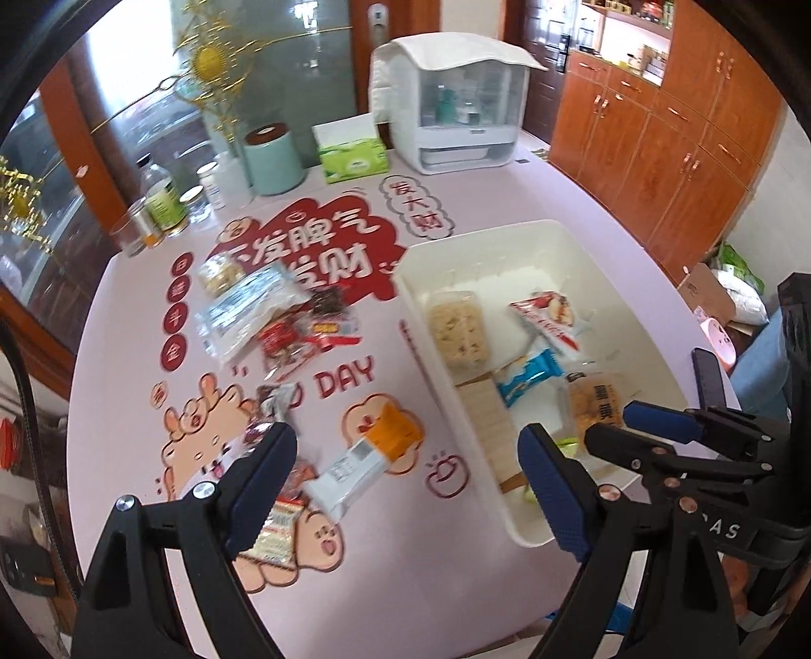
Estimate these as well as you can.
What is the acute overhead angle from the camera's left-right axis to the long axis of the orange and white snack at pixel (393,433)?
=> 47°.
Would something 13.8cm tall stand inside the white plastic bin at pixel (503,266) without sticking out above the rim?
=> No.
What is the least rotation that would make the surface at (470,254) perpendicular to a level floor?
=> 3°.
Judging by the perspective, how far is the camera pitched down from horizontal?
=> 57°.
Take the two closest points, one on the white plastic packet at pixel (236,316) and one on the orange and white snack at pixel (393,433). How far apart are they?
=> 15.6cm.
